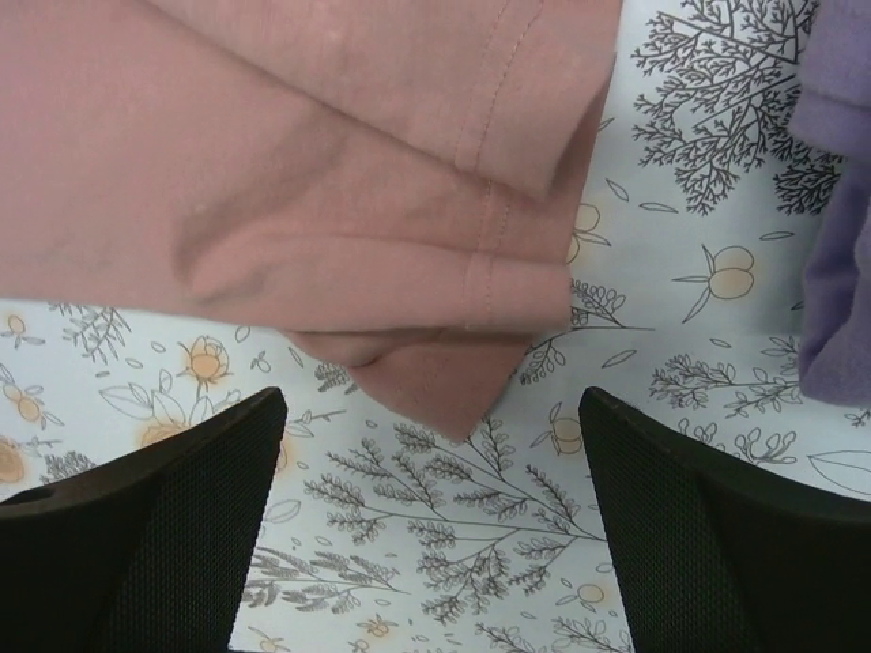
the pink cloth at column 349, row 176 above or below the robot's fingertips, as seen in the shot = above
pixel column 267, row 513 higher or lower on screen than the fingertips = lower
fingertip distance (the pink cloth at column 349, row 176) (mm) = 72
